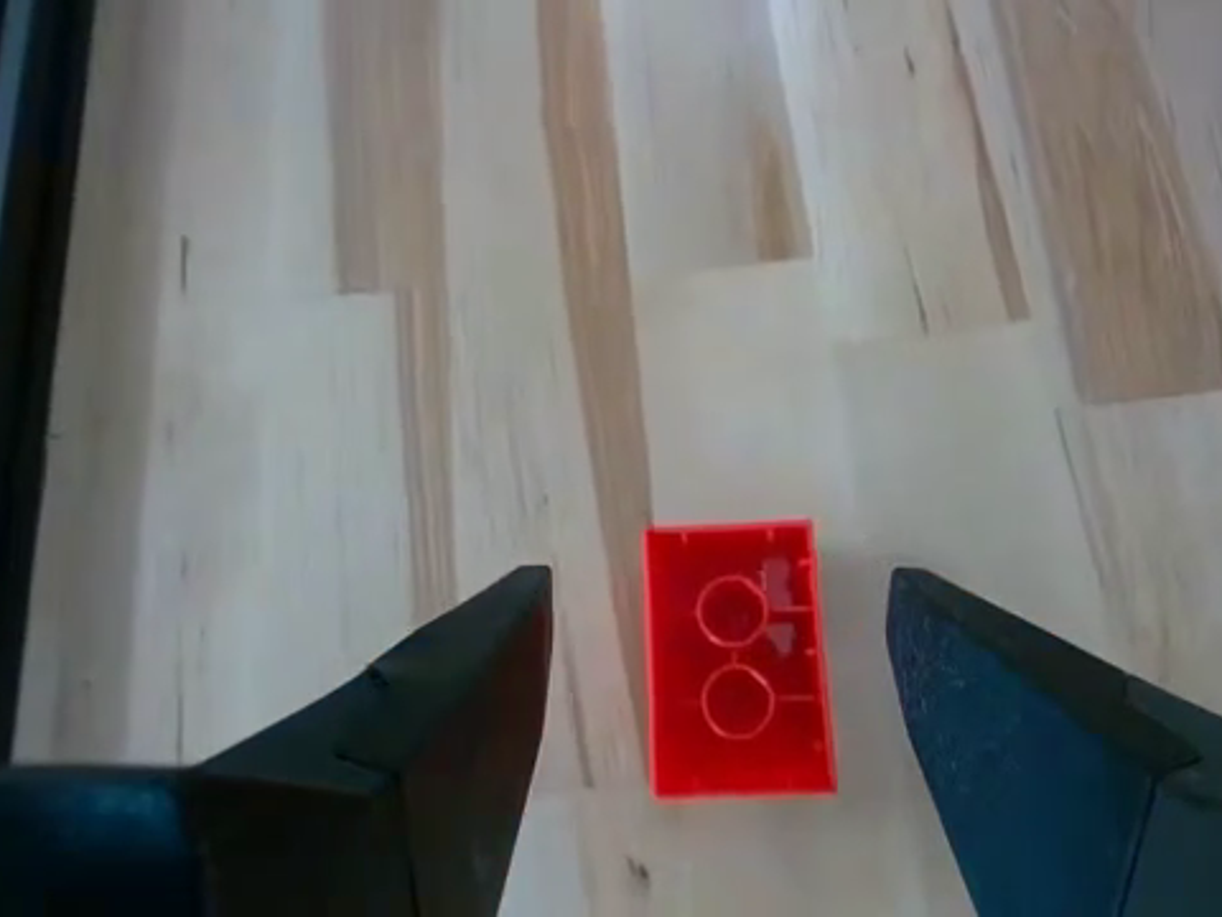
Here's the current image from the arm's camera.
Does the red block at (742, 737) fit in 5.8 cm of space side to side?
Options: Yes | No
Yes
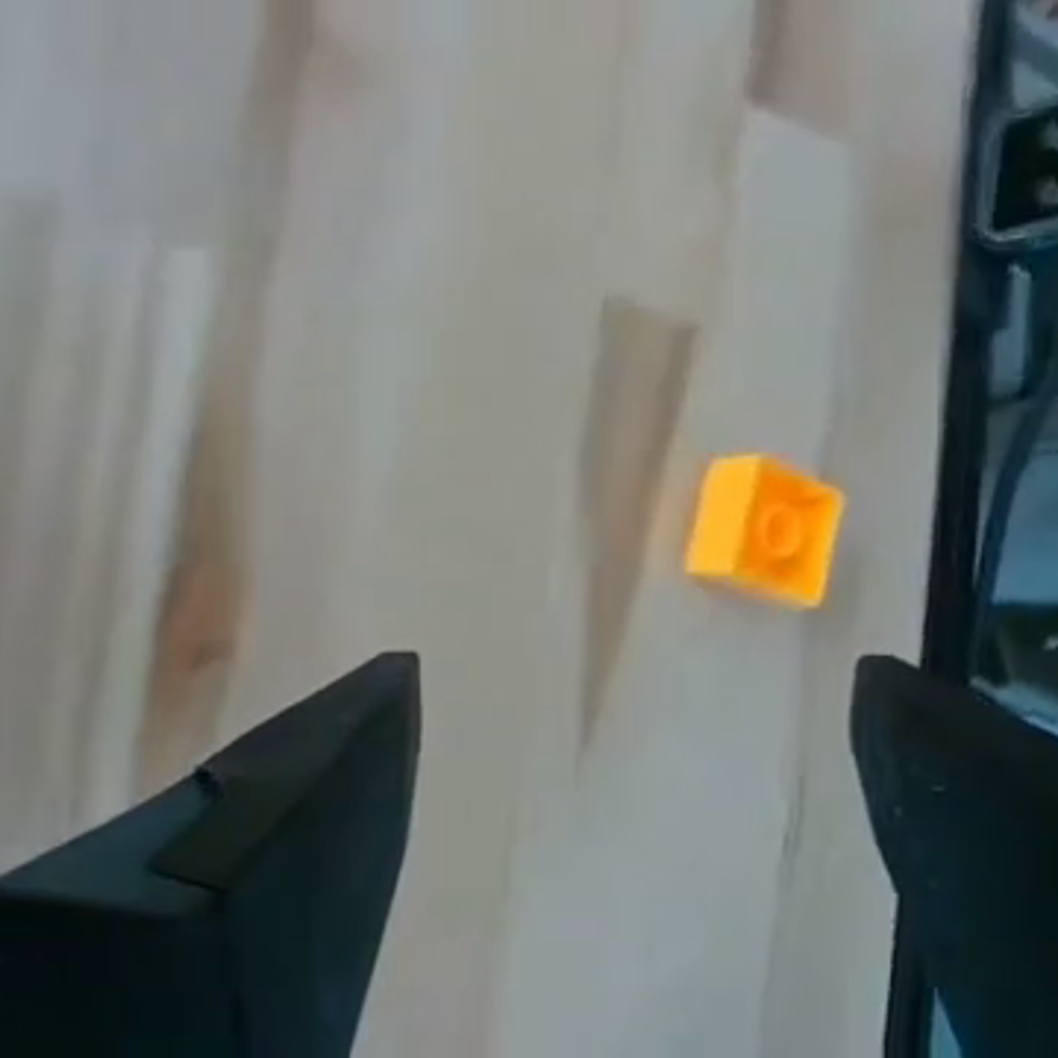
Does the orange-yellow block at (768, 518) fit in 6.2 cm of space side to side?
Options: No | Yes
Yes
